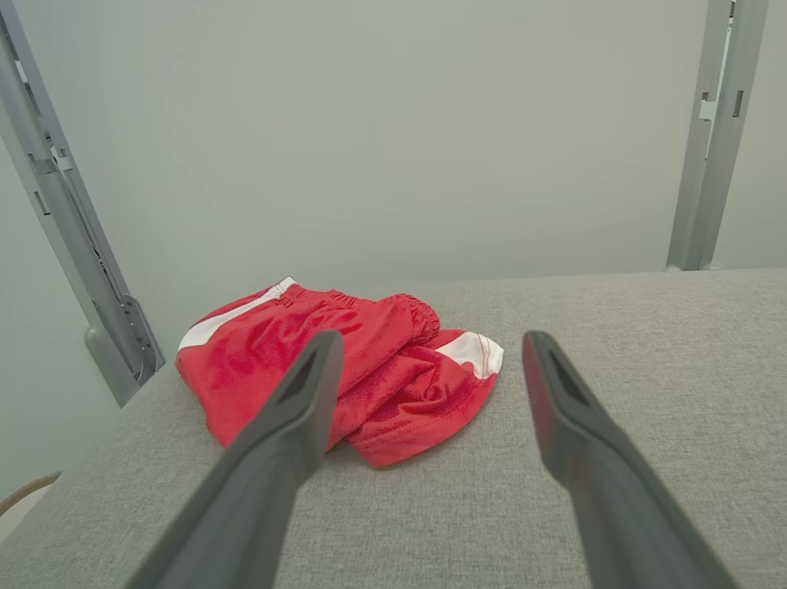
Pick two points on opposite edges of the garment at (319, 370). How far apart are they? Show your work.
Actual size ~ 21.5 cm
Opposite edges: (179, 350), (488, 394)
Size in the image = sqrt((488 - 179)**2 + (394 - 350)**2) = 312 px
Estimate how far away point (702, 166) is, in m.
0.665
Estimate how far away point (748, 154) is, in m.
0.651
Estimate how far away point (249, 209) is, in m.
0.754
